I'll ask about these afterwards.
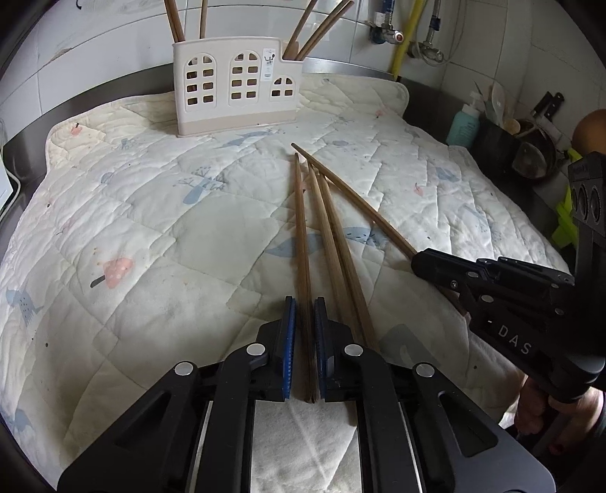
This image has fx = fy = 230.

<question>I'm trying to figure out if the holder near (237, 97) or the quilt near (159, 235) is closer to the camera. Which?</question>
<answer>quilt</answer>
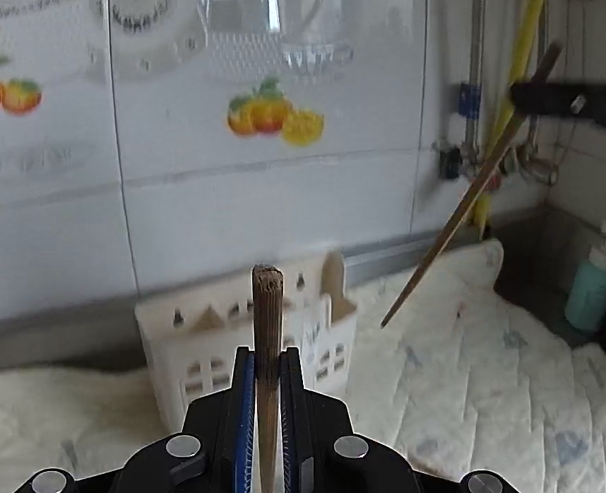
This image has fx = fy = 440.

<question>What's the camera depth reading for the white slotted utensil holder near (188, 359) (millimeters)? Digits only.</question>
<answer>303</answer>
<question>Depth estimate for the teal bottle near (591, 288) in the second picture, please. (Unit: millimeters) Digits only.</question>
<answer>526</answer>
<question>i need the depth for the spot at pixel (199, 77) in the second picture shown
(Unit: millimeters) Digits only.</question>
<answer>349</answer>
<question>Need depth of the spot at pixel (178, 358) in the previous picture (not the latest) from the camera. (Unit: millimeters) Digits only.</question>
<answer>95</answer>
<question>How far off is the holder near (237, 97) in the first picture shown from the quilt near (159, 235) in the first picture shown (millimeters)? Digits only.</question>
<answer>233</answer>
